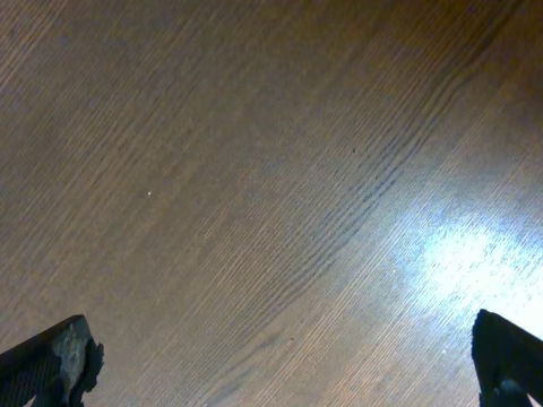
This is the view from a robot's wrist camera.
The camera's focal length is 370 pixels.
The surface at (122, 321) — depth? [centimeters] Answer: 28.2
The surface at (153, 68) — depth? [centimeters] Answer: 26.8
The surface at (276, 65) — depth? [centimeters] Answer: 27.9
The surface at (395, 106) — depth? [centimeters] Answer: 29.3
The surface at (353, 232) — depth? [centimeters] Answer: 29.8
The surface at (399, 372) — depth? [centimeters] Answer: 31.4
